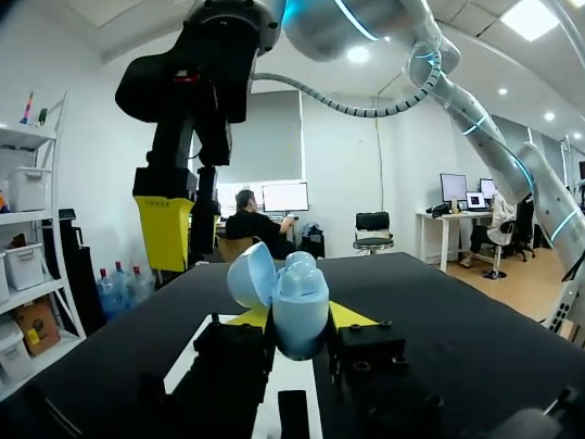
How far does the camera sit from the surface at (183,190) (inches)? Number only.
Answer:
3.5
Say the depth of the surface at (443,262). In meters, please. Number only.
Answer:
1.964
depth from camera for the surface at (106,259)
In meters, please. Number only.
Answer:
1.658
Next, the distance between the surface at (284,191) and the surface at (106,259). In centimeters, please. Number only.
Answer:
211.8
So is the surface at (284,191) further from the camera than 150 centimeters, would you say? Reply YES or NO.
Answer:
YES
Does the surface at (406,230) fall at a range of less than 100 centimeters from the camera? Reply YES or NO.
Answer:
NO
